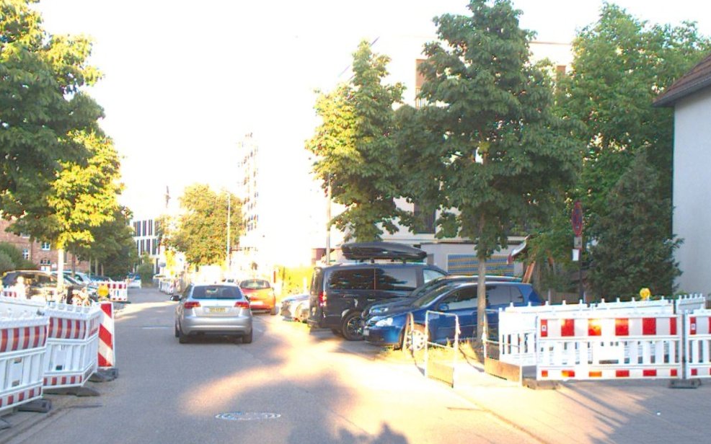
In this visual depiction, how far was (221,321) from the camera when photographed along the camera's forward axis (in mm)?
26504

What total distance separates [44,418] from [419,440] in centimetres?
455

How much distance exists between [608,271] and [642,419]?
50.9 feet

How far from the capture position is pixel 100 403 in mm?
15137

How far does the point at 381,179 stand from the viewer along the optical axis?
3457 centimetres

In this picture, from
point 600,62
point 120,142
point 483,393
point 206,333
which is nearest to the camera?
point 483,393

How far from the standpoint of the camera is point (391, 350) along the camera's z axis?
24281mm

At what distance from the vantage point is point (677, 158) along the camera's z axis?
30.8m

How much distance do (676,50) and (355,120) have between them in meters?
9.14

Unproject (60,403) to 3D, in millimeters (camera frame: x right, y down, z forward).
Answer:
(-3811, 2235, 14810)

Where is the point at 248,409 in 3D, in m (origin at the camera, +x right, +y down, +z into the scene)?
(-1.33, 2.20, 14.27)

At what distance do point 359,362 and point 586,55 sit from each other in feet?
50.6

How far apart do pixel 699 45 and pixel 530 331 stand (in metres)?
15.7

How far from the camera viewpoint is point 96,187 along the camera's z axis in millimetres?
43610

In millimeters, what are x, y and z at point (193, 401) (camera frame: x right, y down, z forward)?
(-2114, 2237, 15037)

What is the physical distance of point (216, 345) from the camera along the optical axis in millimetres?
26236

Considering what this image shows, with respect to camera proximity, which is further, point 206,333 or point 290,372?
point 206,333

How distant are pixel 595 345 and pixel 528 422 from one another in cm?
780

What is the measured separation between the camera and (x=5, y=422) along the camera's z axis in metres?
12.2

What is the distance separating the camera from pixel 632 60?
3287 centimetres

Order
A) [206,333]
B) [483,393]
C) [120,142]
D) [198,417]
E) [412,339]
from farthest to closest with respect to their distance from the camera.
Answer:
[120,142] > [206,333] > [412,339] > [483,393] > [198,417]

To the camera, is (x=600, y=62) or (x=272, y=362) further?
(x=600, y=62)

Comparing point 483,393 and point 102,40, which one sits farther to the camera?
point 102,40
